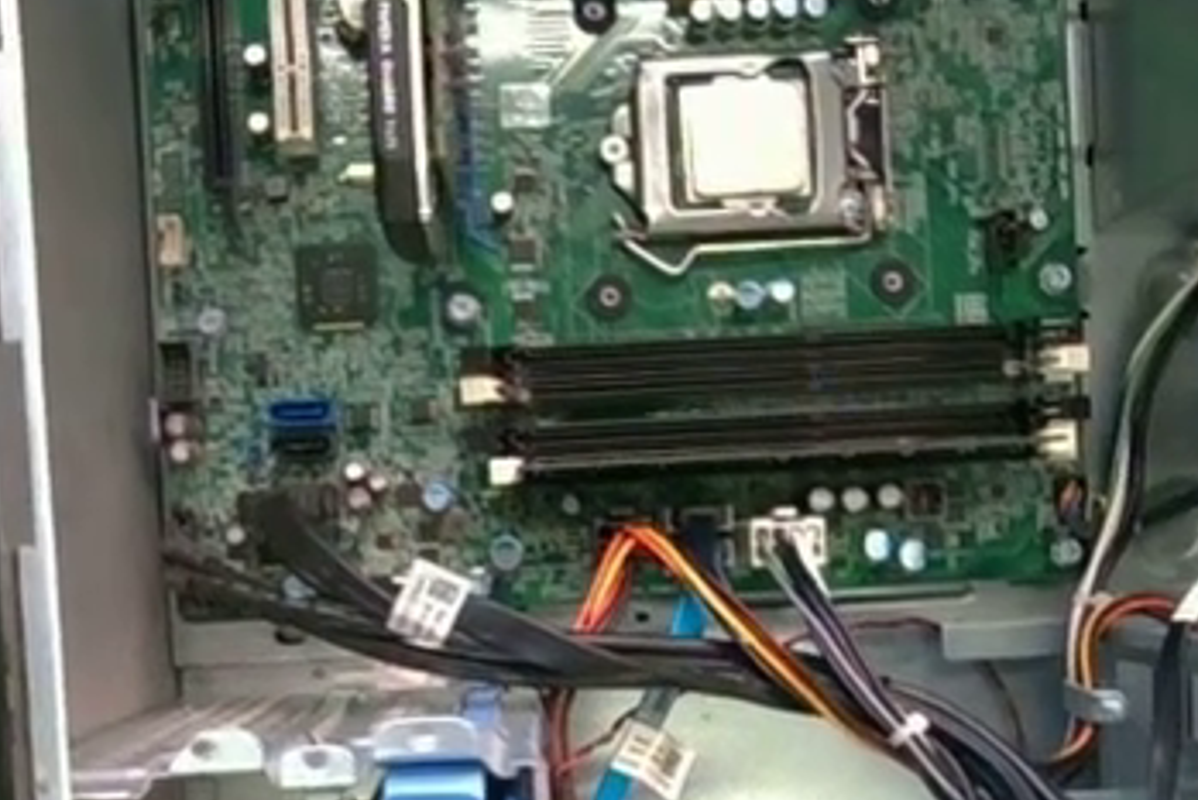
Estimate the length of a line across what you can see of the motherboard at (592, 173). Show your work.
Physical size ≈ 24.4 cm
Edge pixels: (154, 191), (1070, 155)
Apparent size = √((1070 − 154)² + (191 − 155)²) = 917 px
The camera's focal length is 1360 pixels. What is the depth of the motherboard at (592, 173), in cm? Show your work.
Depth = focal length × physical size / apparent size = 1360 × 24.4 / 917 = 36.2 cm
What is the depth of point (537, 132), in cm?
35.9
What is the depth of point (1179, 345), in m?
0.366
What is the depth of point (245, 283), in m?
0.359
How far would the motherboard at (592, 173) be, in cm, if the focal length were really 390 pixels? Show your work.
Depth = focal length × physical size / apparent size = 390 × 24.4 / 917 = 10.4 cm
